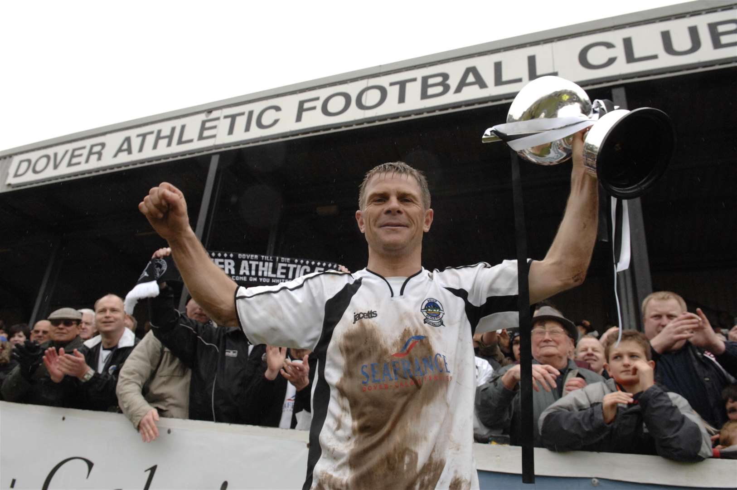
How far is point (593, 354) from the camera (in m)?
3.904
